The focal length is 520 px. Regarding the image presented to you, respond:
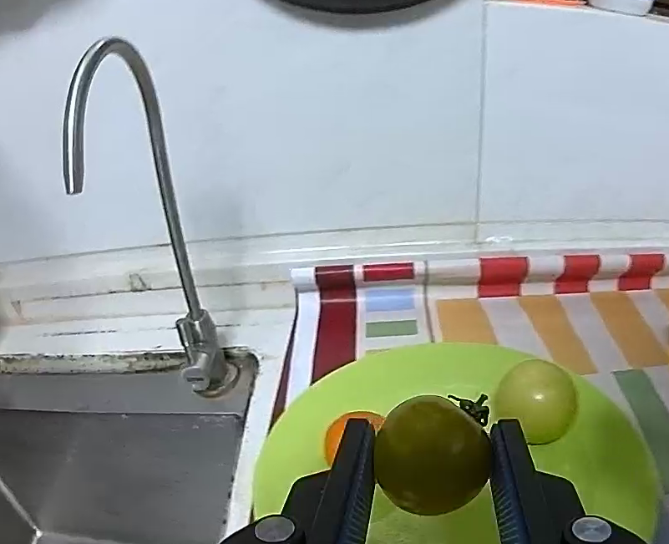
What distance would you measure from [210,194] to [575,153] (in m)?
0.305

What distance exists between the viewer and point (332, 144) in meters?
0.396

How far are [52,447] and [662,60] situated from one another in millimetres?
583

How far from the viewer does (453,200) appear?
41.3cm

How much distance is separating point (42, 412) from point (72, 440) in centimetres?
5.7

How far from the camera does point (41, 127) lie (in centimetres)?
39.4

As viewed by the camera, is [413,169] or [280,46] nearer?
[280,46]

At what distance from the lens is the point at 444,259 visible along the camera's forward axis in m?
0.413

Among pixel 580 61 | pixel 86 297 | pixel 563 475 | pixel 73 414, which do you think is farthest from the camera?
pixel 86 297

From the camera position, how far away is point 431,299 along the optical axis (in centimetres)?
43.3

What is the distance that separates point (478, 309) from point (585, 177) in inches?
5.77

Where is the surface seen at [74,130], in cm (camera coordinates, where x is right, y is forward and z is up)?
(-11.0, 18.9, 5.8)

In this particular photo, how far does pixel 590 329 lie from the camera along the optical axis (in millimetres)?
373

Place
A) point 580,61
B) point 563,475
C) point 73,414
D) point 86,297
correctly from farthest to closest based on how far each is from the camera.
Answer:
point 86,297, point 73,414, point 580,61, point 563,475

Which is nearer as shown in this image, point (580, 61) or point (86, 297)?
point (580, 61)

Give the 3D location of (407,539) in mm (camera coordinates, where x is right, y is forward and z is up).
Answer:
(33, 233, -135)

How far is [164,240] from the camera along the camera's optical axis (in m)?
0.444

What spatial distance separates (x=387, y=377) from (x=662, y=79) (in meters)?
0.330

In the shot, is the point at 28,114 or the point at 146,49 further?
the point at 28,114

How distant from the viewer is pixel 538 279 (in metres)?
0.418

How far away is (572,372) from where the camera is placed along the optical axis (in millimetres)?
333

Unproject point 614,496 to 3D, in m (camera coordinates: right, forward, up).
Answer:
(0.144, 0.223, -0.120)

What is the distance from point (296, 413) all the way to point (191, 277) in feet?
0.397
